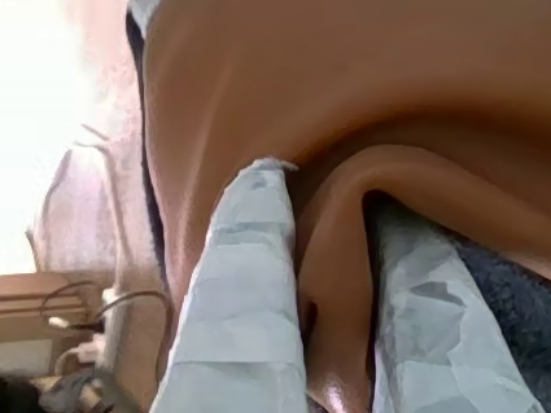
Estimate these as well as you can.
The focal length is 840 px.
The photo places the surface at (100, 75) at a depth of 5.8 ft.
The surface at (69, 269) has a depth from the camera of 6.2 ft.
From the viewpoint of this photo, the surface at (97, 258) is 5.8 ft away.
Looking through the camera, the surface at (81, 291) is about 5.9 ft away.
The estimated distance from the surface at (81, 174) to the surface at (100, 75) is 0.7 ft.
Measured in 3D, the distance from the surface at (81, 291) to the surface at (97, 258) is 0.3 ft.
